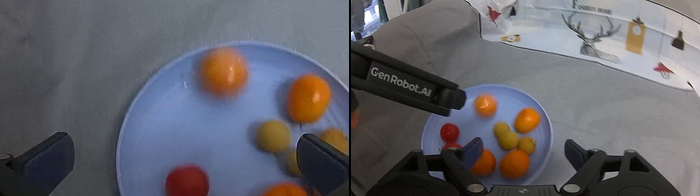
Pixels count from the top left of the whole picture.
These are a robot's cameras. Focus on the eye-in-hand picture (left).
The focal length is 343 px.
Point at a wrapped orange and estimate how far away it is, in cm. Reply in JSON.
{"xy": [224, 71], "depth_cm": 26.8}
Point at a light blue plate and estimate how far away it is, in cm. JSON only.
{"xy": [161, 114], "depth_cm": 26.4}
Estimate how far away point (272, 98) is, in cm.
27.6
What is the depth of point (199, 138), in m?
0.259
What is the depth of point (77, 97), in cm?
28.6
